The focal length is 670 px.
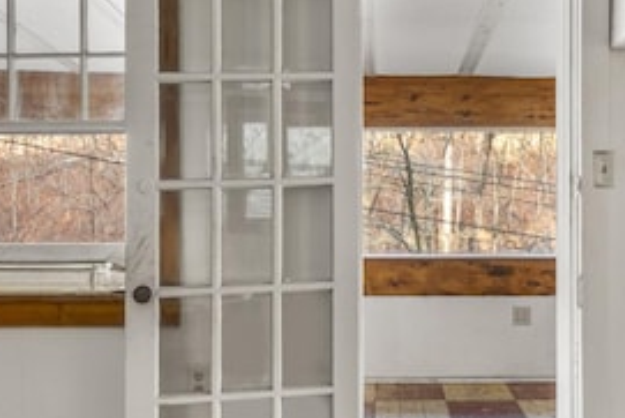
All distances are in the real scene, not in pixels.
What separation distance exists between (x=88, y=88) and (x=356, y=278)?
1.17 meters

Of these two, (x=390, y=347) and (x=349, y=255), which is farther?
(x=390, y=347)

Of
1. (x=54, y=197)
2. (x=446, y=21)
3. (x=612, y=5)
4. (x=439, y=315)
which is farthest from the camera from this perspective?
(x=439, y=315)

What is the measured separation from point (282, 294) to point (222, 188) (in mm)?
401

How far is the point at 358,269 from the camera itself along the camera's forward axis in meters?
2.23

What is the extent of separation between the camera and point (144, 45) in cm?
221

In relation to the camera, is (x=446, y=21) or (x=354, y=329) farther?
(x=446, y=21)

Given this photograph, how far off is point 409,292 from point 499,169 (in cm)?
108

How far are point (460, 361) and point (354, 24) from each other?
2763 millimetres

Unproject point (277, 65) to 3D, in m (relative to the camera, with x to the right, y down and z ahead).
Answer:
(-0.10, -0.47, 2.22)

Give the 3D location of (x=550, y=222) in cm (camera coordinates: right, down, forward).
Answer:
(167, 10, 451)

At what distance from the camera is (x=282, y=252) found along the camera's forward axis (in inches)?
89.4

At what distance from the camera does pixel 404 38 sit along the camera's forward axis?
12.5 feet

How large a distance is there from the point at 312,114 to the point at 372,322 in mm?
2388

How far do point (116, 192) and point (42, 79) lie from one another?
0.47 meters

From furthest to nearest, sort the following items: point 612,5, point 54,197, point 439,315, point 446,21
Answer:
point 439,315
point 446,21
point 54,197
point 612,5

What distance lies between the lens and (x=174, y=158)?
7.56 ft

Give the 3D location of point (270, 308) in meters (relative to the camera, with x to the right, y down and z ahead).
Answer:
(-0.12, 0.33, 2.28)

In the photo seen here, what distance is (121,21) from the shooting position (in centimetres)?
265

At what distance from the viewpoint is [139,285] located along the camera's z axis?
223 cm

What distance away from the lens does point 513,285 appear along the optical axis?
431 centimetres

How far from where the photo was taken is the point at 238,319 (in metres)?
2.31

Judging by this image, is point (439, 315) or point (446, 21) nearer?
point (446, 21)
